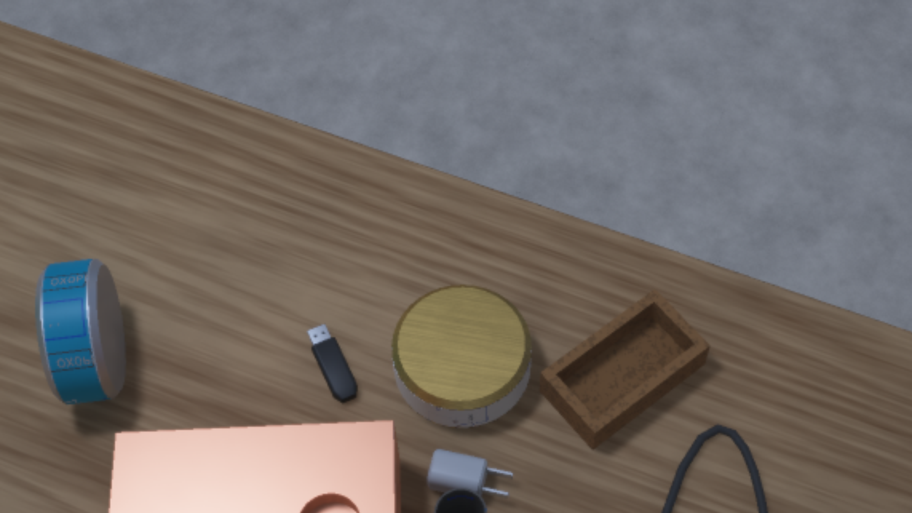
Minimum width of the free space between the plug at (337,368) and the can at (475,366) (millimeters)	24
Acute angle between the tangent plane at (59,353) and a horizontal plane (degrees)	44
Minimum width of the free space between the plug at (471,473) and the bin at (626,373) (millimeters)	51
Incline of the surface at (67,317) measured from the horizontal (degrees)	16
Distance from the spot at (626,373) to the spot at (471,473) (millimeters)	121
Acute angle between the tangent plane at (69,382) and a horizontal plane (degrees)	72
